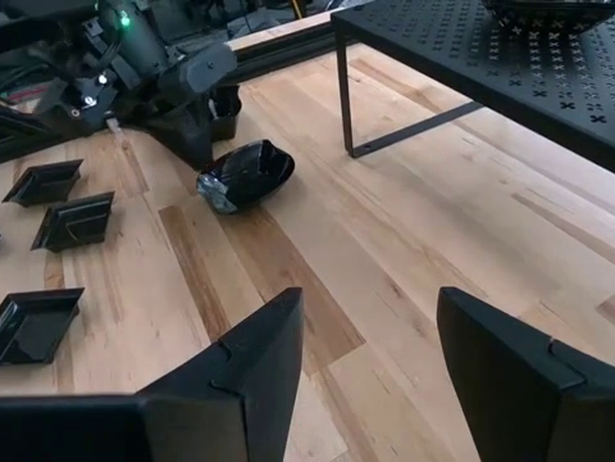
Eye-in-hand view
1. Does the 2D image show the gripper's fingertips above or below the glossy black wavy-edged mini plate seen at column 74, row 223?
below
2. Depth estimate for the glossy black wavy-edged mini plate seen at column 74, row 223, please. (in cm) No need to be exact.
roughly 38 cm
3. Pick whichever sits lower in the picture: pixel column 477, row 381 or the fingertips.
pixel column 477, row 381
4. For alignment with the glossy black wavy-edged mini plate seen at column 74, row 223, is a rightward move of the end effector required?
nope
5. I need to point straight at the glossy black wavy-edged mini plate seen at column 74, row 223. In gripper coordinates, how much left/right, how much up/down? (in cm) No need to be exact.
left: 26 cm and down: 7 cm
